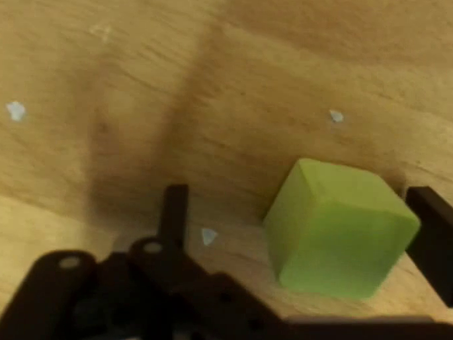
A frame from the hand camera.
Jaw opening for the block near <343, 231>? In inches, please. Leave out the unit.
1.6
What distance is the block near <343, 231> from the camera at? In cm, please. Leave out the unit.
13.4
